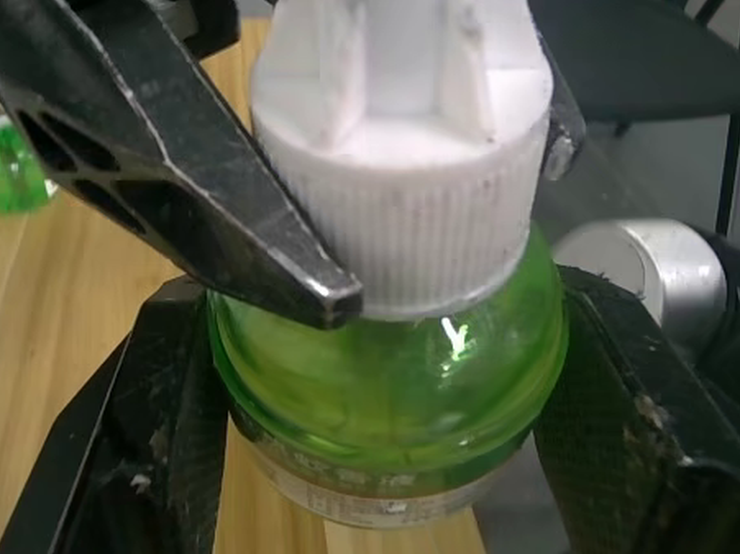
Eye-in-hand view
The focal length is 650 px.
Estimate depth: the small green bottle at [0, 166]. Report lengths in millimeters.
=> About 317 mm.
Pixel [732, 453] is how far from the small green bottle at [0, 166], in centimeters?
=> Looks like 34.8 cm.
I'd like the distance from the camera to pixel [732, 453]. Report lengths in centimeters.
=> It's about 6.1 cm away.
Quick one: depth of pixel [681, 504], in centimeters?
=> 6.1 cm or so.
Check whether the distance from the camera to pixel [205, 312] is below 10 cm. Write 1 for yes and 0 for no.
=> 1
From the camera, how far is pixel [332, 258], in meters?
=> Estimated at 0.062 m.
